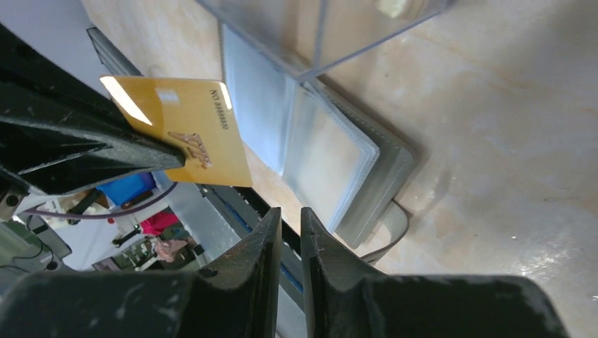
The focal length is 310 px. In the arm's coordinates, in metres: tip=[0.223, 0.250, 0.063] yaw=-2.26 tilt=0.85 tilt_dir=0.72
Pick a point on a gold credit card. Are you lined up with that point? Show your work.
Gold credit card: at (190, 130)
Where the gripper would land, going straight down: (348, 174)
Error right in the image ≈ -0.054 m
Error up in the image ≈ 0.028 m
Image right, in the arm's axes = (cos(yaw), sin(yaw)) = (cos(-2.26), sin(-2.26)) = (-0.636, -0.772)
Image up, in the arm's axes = (-sin(yaw), cos(yaw)) = (0.772, -0.636)
Move = error right × image right + error up × image up = -0.054 × (-0.636, -0.772) + 0.028 × (0.772, -0.636) = (0.056, 0.024) m
Goal = tip + move = (0.223, 0.250) + (0.056, 0.024) = (0.279, 0.274) m
Distance to move = √(0.056² + 0.024²) = 0.061 m
Lined up (within 0.02 m)? 0.061 ≥ 0.02, so no
